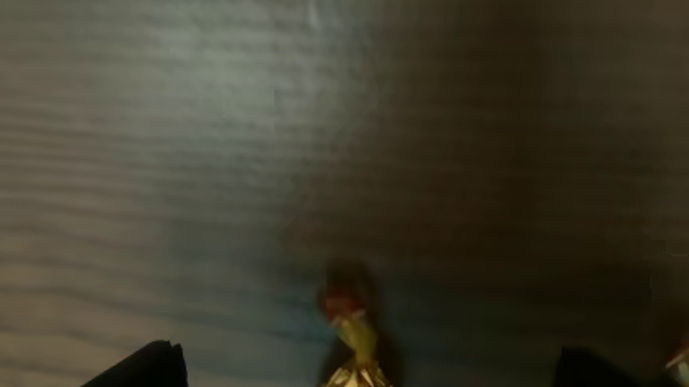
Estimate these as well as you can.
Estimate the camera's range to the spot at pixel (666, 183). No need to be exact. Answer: 11 cm
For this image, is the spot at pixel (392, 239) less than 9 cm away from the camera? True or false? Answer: false
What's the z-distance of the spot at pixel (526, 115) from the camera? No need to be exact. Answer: 11 cm
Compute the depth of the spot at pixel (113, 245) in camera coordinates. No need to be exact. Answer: 13 cm
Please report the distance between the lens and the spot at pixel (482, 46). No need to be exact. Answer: 11 cm
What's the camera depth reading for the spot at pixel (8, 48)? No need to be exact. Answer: 12 cm
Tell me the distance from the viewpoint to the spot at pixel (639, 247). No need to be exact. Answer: 12 cm
